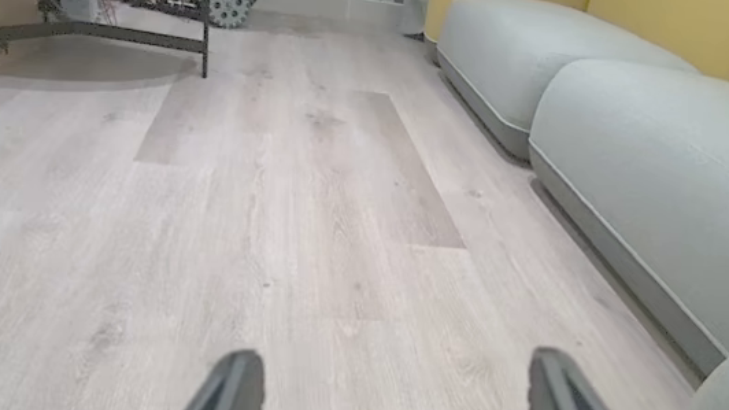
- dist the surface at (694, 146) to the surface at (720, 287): 11.7 in
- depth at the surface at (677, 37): 88.7 in
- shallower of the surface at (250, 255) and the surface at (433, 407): the surface at (433, 407)
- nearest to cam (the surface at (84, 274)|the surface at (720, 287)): the surface at (720, 287)
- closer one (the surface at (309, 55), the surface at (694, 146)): the surface at (694, 146)
